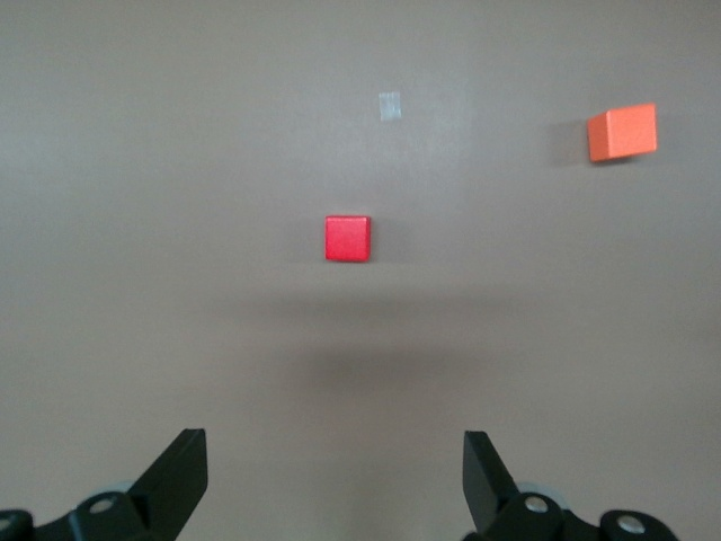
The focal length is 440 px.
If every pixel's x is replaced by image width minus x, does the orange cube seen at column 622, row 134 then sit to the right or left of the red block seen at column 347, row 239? left
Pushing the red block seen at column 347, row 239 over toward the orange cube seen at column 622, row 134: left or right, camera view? right
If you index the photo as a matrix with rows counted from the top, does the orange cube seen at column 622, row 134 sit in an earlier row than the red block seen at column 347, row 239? yes
